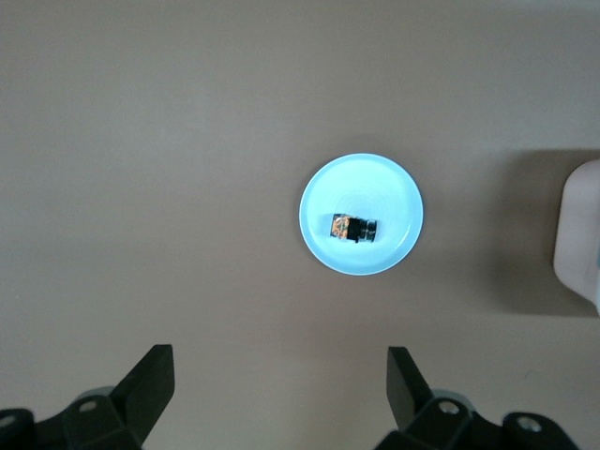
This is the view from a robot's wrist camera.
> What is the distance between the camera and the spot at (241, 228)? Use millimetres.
584 mm.
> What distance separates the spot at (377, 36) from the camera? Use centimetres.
52.3 cm.
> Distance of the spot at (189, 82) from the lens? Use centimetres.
55.2 cm.
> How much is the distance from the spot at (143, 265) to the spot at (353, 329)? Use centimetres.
36.5 cm.
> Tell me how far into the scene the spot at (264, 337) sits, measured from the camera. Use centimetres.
61.2 cm.
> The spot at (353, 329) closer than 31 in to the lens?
Yep.
